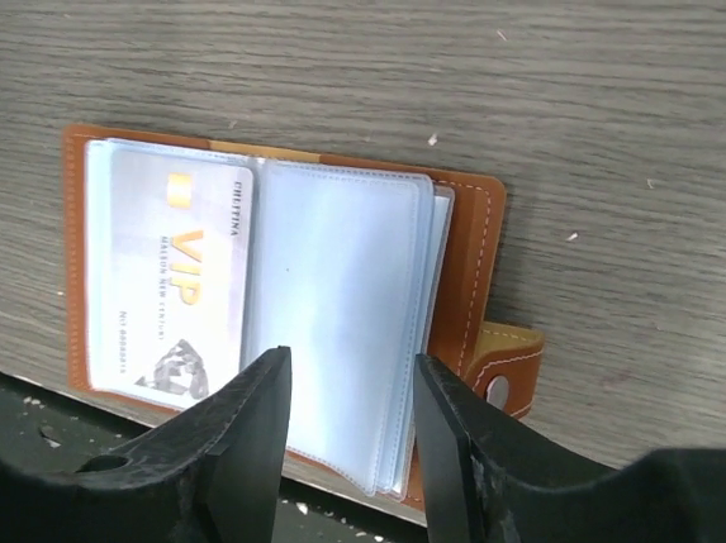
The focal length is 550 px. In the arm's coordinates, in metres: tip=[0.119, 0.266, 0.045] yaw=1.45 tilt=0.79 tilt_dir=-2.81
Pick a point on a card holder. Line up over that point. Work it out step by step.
Card holder: pixel (490, 351)
Spot straight below the gripper: (368, 354)
Gap right in the picture ≈ 0.036 m
Gap up in the picture ≈ 0.004 m
Picture right, in the arm's axes = (cos(yaw), sin(yaw)) = (cos(1.45), sin(1.45)) = (0.121, 0.993)
Picture up, in the arm's axes = (-sin(yaw), cos(yaw)) = (-0.993, 0.121)
Move = gap right × picture right + gap up × picture up = 0.036 × (0.121, 0.993) + 0.004 × (-0.993, 0.121) = (0.000, 0.036) m
Goal = tip + move = (0.119, 0.266) + (0.000, 0.036) = (0.119, 0.302) m
Length of the move = √(0.000² + 0.036²) = 0.036 m
Lined up before moving (within 0.02 m)? 0.036 ≥ 0.02, so no
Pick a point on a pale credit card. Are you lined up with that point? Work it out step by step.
Pale credit card: pixel (181, 199)
Spot straight below the gripper: (368, 354)
Gap right in the picture ≈ -0.071 m
Gap up in the picture ≈ 0.045 m
Picture right, in the arm's axes = (cos(yaw), sin(yaw)) = (cos(1.45), sin(1.45)) = (0.121, 0.993)
Picture up, in the arm's axes = (-sin(yaw), cos(yaw)) = (-0.993, 0.121)
Move = gap right × picture right + gap up × picture up = -0.071 × (0.121, 0.993) + 0.045 × (-0.993, 0.121) = (-0.053, -0.065) m
Goal = tip + move = (0.119, 0.266) + (-0.053, -0.065) = (0.066, 0.201) m
Length of the move = √((-0.053)² + (-0.065)²) = 0.084 m
Lined up (within 0.02 m)? 0.084 ≥ 0.02, so no
